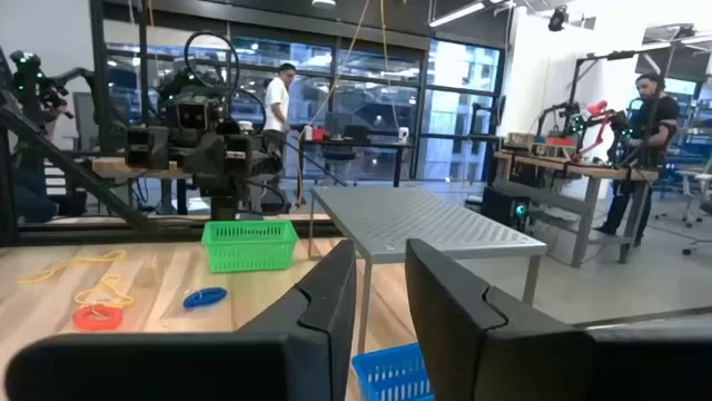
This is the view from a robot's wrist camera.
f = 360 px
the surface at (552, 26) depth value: 13 ft
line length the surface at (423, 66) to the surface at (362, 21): 3 ft
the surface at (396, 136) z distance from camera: 14 ft
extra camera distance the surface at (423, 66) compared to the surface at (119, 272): 12 ft
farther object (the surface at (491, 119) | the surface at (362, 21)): The surface at (491, 119)
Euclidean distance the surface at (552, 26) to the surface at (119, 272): 16 ft
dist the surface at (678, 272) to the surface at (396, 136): 10 ft
